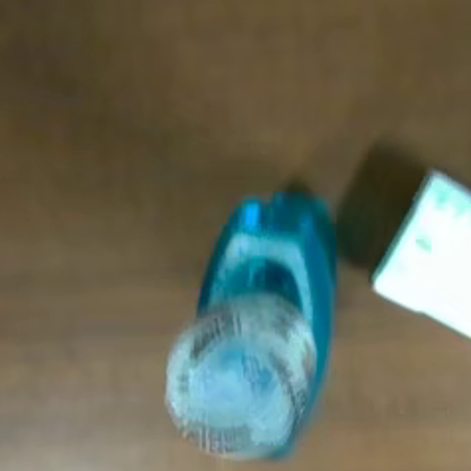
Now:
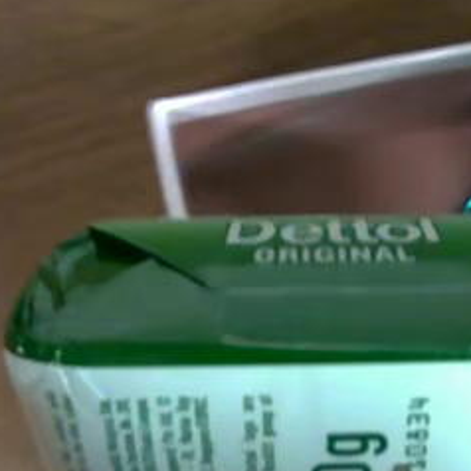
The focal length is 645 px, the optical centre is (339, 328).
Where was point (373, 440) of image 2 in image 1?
out of view
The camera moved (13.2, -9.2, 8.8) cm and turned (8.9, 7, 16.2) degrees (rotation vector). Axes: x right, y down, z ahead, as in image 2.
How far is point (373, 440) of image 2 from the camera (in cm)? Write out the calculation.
Same point in image 1: out of view, so can't triangulate
Estimated depth ≈ 5.6 cm
